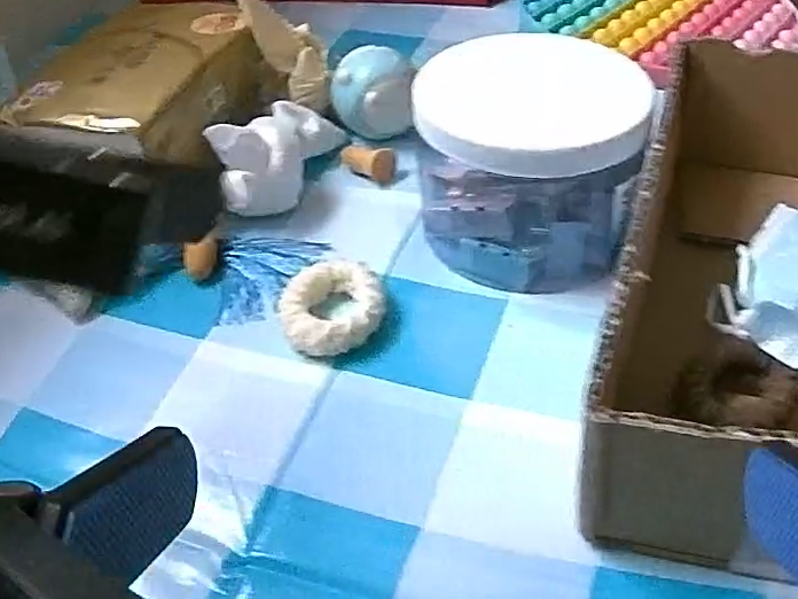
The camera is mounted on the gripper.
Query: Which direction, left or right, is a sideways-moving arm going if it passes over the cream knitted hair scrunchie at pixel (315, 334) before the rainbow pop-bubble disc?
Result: right
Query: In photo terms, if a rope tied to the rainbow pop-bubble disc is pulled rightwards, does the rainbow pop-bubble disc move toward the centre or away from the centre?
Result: away from the centre
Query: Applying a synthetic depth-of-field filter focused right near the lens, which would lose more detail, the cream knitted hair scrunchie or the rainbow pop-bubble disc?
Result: the rainbow pop-bubble disc
